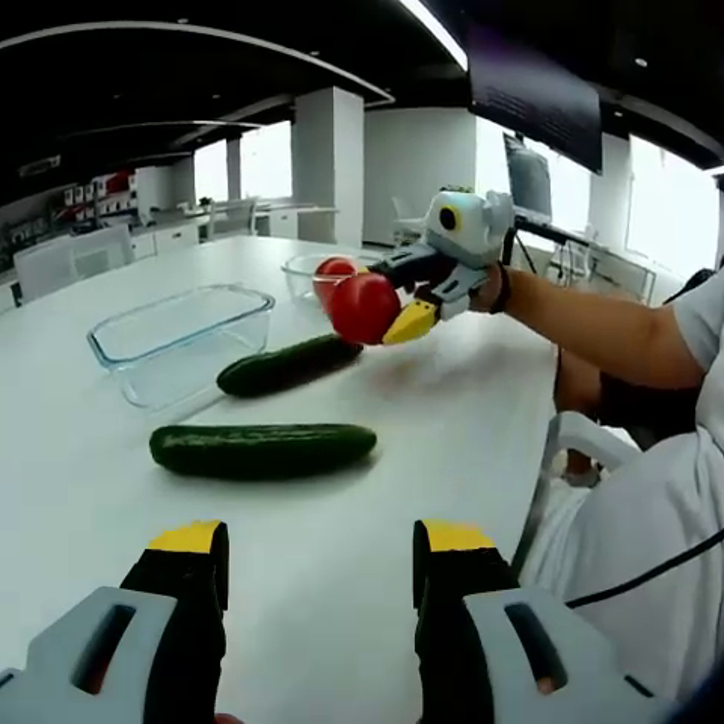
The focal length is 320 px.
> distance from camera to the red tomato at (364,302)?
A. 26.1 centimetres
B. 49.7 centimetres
A
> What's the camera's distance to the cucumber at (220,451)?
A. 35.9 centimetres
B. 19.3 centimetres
B
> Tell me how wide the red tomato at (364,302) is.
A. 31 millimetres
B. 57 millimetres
B
